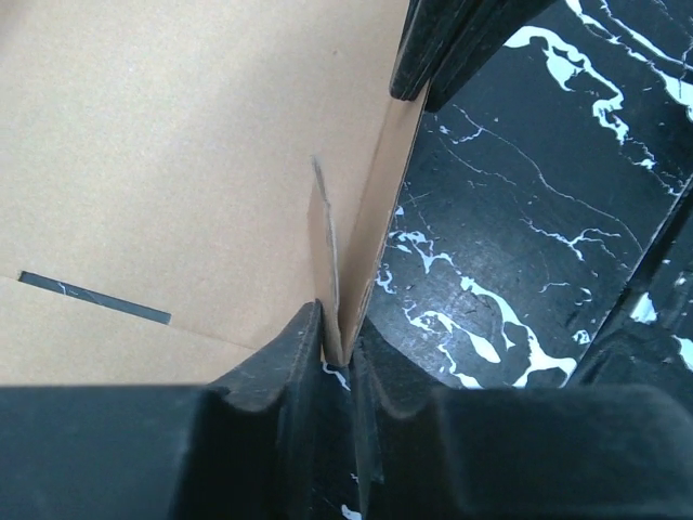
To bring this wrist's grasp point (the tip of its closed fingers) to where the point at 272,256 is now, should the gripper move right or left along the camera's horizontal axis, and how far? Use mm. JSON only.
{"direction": "left", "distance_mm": 25}

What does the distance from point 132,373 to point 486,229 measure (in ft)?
0.499

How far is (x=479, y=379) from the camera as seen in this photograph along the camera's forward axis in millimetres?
168

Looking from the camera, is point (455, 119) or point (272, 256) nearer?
point (272, 256)

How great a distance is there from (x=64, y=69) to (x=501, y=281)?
0.205 m

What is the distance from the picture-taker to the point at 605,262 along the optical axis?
0.183 meters

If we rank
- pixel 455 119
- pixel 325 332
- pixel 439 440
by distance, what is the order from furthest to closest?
pixel 455 119 > pixel 325 332 > pixel 439 440

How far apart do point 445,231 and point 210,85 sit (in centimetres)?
11.9

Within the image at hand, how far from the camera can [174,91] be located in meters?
0.180

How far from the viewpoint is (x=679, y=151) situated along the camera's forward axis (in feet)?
0.649

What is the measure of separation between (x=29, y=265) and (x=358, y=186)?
132mm

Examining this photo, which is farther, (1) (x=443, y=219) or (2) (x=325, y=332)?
(1) (x=443, y=219)

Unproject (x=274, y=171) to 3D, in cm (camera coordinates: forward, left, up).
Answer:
(17.6, 2.7, 3.8)

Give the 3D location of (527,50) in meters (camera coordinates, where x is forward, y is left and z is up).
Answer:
(0.202, -0.091, 0.102)

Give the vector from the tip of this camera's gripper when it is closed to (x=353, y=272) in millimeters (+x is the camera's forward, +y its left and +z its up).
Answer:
(3, -7, 15)

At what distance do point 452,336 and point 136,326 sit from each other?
0.122m

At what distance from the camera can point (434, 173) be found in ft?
0.604

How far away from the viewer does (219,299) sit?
16.4 cm

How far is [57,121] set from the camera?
0.173m

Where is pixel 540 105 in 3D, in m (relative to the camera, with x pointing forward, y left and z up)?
(0.196, -0.094, 0.073)

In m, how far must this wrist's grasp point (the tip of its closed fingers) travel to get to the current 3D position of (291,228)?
0.044

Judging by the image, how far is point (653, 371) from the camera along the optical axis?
17.7 cm

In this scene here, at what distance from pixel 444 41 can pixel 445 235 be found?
83mm

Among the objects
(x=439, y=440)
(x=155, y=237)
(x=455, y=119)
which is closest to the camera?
(x=439, y=440)

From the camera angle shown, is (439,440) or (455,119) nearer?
(439,440)

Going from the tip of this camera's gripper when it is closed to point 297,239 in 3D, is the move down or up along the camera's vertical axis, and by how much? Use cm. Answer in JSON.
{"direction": "up", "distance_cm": 2.8}

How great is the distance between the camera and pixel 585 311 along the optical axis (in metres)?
0.177
